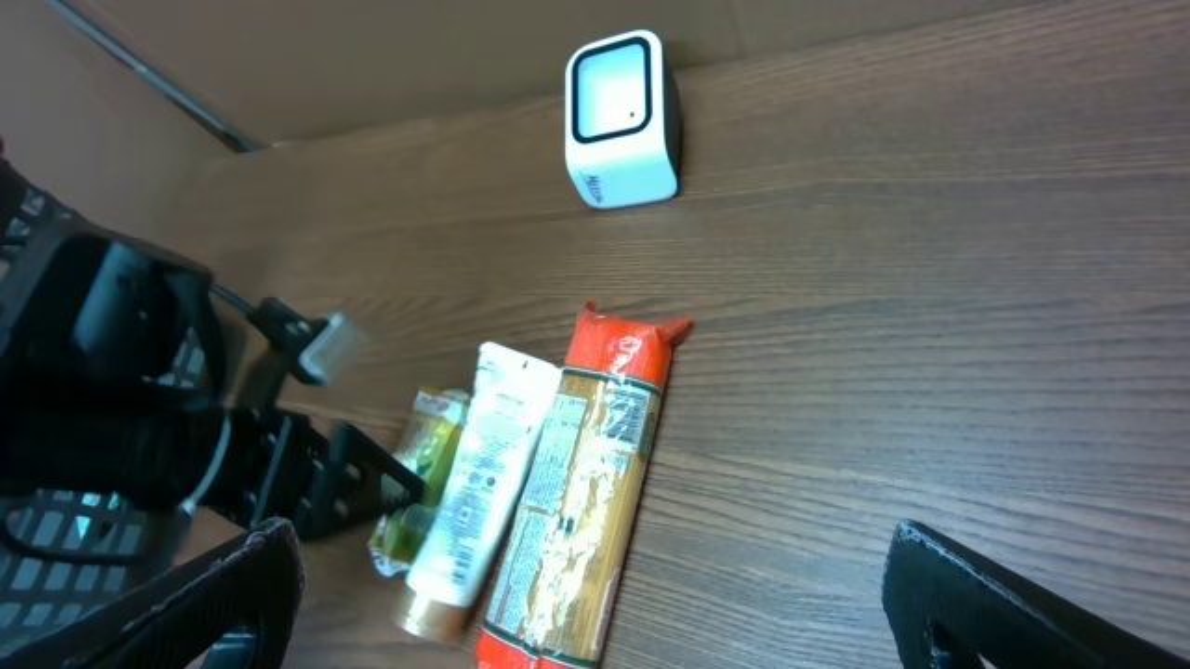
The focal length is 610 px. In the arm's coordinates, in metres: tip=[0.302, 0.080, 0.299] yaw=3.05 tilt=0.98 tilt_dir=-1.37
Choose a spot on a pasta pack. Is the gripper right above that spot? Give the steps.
Pasta pack: at (579, 502)
Spot straight below the gripper: (804, 622)
Offset right in the image ≈ -0.129 m
Offset up in the image ≈ 0.072 m
Image right, in the arm's axes = (cos(yaw), sin(yaw)) = (cos(3.05), sin(3.05)) = (-0.996, 0.091)
Image up, in the arm's axes = (-sin(yaw), cos(yaw)) = (-0.091, -0.996)
Move = offset right × image right + offset up × image up = -0.129 × (-0.996, 0.091) + 0.072 × (-0.091, -0.996) = (0.122, -0.083) m
Target = tip + move = (0.302, 0.080) + (0.122, -0.083) = (0.424, -0.003) m
Length of the move = √(0.122² + (-0.083)²) = 0.148 m
Lined up (within 0.02 m)? 0.148 ≥ 0.02, so no
